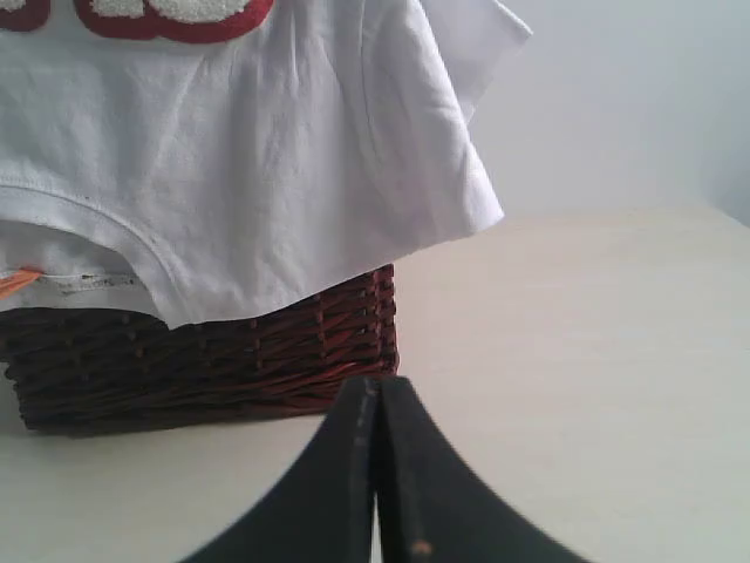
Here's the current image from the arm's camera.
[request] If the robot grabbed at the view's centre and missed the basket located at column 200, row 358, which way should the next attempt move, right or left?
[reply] left
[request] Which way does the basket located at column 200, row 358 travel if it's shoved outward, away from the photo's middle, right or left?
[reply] left
